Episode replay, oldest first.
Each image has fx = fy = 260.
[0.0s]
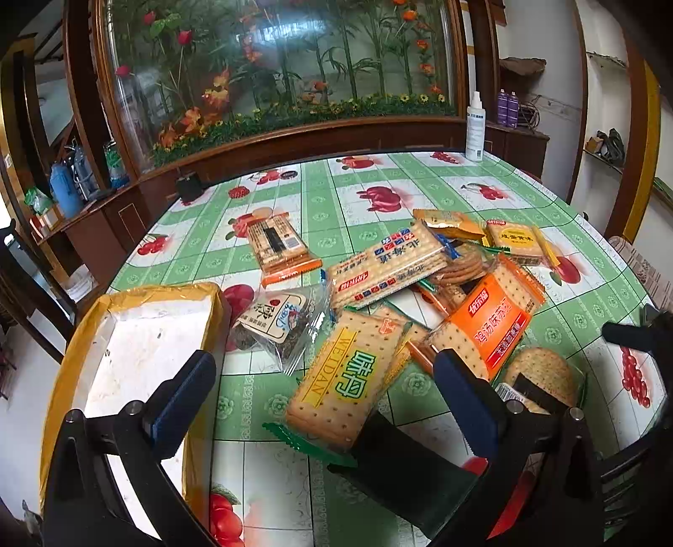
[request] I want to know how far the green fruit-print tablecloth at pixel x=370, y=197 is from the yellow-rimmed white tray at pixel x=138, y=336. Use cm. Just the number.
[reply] 37.8
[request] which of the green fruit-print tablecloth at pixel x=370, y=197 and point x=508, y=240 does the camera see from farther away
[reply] green fruit-print tablecloth at pixel x=370, y=197
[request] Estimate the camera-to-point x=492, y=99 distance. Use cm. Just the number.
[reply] 96.7
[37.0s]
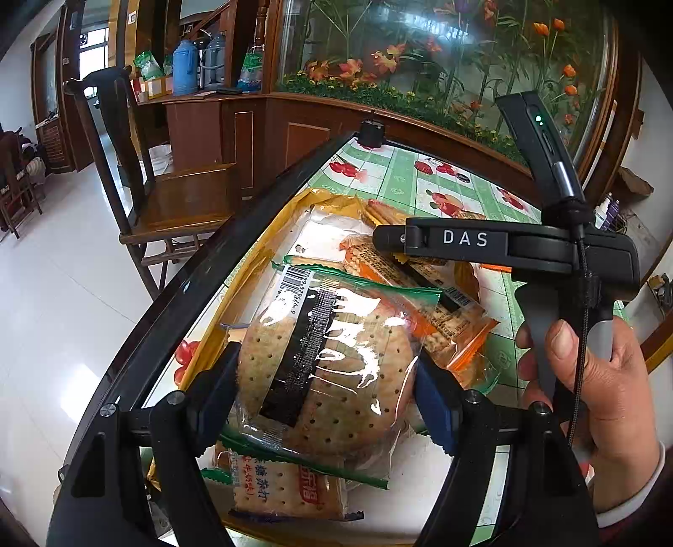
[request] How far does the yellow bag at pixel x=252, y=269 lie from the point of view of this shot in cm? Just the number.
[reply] 18.7
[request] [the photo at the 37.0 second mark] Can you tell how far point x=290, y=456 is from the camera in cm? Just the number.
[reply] 8.1
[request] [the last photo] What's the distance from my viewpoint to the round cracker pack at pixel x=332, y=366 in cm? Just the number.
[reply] 9.7
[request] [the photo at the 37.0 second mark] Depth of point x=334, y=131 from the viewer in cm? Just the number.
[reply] 115.5
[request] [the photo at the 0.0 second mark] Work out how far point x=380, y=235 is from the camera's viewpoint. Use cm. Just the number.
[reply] 31.4
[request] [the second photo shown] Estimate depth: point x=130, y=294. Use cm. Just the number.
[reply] 102.2
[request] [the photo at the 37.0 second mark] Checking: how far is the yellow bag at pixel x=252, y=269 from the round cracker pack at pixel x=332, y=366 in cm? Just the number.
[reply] 11.3
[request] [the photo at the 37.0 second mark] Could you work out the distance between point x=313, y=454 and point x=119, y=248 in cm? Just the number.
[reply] 167.8
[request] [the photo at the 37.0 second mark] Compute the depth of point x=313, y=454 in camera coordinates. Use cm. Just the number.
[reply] 8.1
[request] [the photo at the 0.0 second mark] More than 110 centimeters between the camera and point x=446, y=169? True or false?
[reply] False
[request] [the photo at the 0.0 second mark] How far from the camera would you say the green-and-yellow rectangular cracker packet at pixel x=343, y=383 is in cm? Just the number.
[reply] 14.5
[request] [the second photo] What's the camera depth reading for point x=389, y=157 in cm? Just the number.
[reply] 51.0
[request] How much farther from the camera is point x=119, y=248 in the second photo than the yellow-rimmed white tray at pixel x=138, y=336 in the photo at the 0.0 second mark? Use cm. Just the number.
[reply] 96.9
